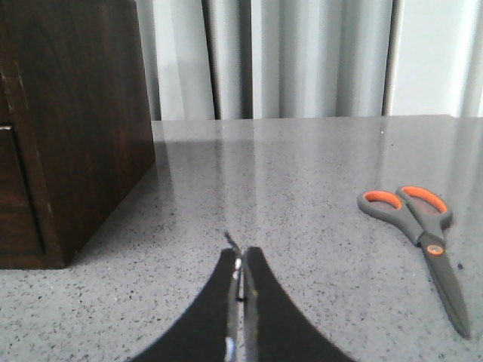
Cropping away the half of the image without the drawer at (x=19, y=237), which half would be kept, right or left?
left
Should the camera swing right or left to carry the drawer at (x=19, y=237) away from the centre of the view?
right
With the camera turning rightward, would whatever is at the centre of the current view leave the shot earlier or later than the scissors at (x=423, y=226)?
earlier
